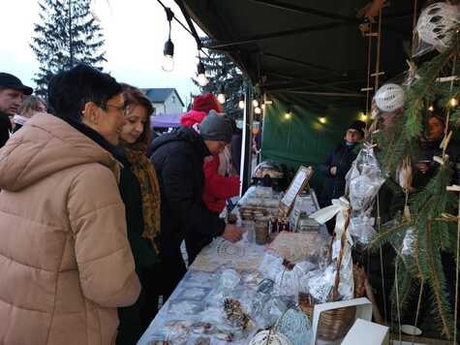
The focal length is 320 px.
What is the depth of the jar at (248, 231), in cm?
209.3
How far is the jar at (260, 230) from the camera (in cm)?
198.7
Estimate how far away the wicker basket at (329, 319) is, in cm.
96.7
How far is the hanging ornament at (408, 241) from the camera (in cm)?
80.2
